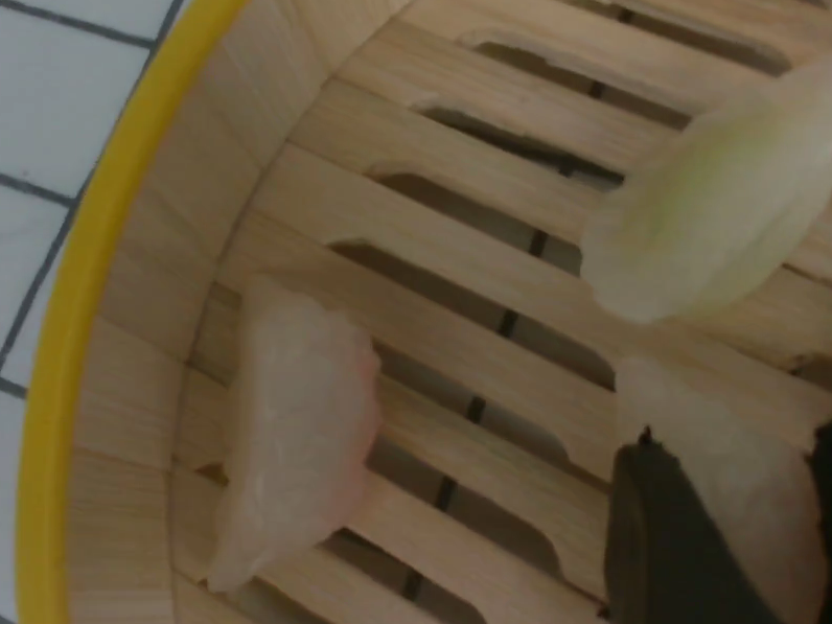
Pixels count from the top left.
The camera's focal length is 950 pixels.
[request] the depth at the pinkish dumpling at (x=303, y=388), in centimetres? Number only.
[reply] 13.9
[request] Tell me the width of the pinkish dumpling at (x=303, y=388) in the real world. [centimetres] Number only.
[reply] 2.1
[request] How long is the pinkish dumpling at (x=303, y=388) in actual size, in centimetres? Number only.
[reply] 3.7
